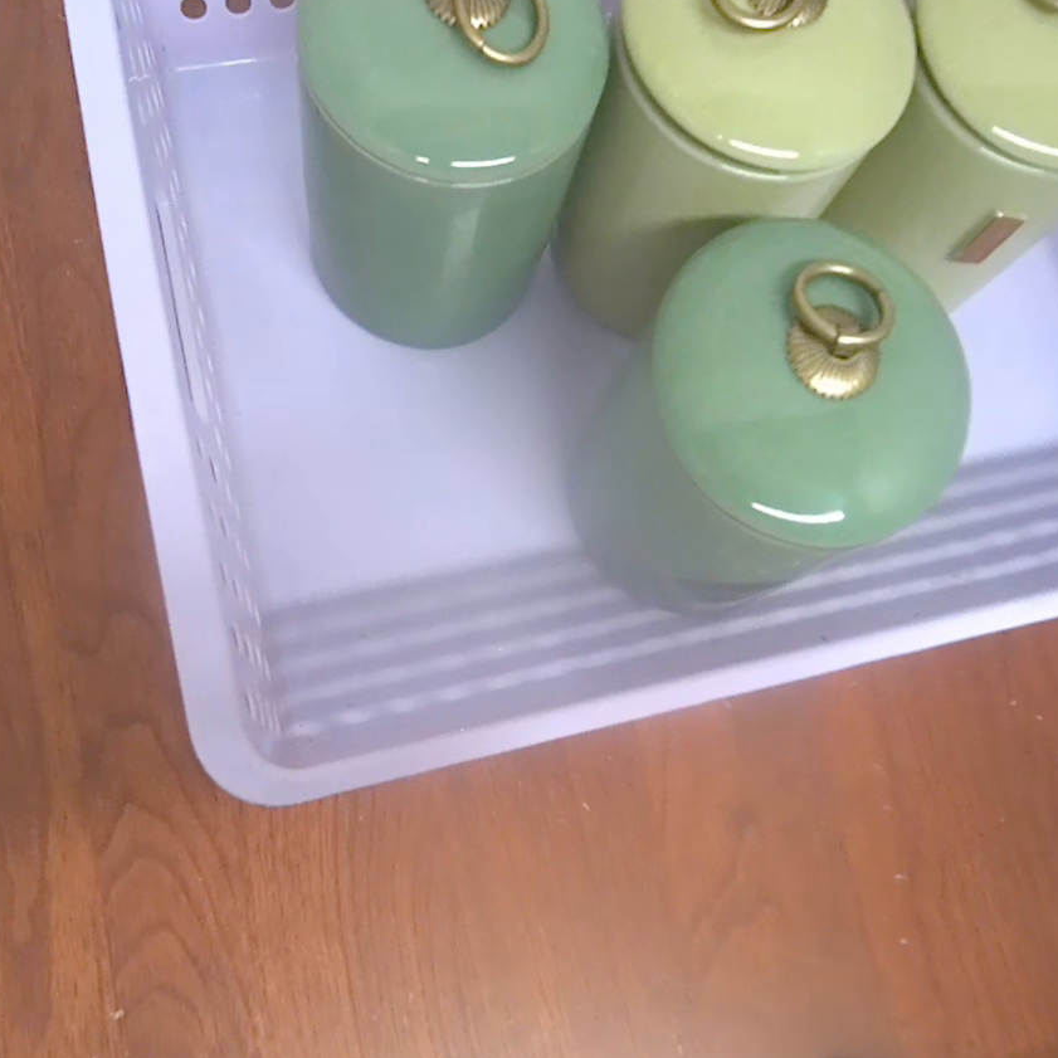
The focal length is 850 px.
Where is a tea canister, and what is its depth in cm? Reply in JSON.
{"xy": [756, 93], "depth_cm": 21.1}
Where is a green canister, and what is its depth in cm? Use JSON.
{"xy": [454, 57], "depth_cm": 20.4}
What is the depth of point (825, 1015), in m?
0.259
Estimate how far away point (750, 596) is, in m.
0.256
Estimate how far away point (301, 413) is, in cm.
27.8
